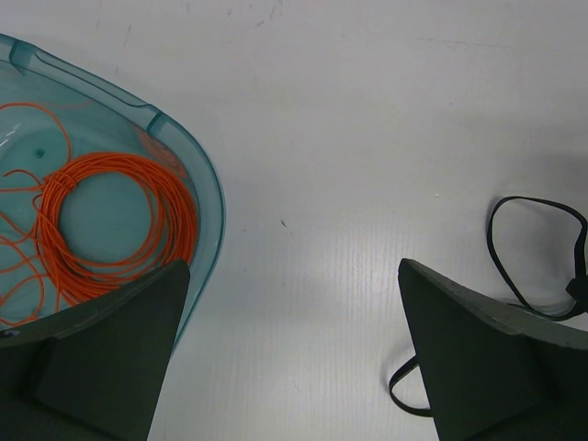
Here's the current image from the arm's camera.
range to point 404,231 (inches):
12
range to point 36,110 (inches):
11
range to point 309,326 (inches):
12
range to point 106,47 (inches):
12
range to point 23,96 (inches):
11
